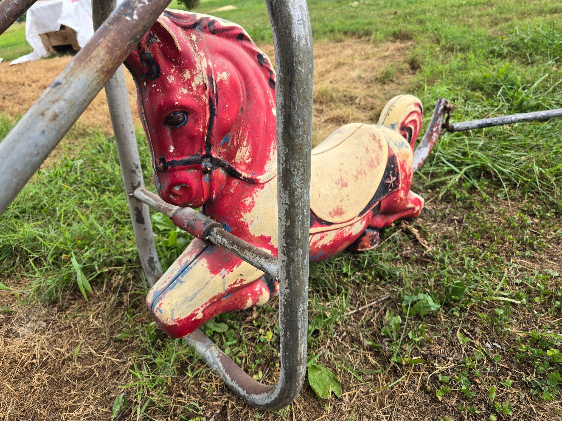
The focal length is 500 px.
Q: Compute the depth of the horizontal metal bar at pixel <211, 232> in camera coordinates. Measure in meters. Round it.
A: approx. 0.77 meters
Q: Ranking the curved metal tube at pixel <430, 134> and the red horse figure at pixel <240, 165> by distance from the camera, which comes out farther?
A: the curved metal tube
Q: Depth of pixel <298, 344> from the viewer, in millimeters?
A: approx. 686 millimeters
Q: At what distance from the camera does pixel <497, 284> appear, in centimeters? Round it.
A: approx. 108 centimeters
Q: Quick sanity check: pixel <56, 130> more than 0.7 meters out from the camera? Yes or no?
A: no
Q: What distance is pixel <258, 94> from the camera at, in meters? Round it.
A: approx. 0.76 meters
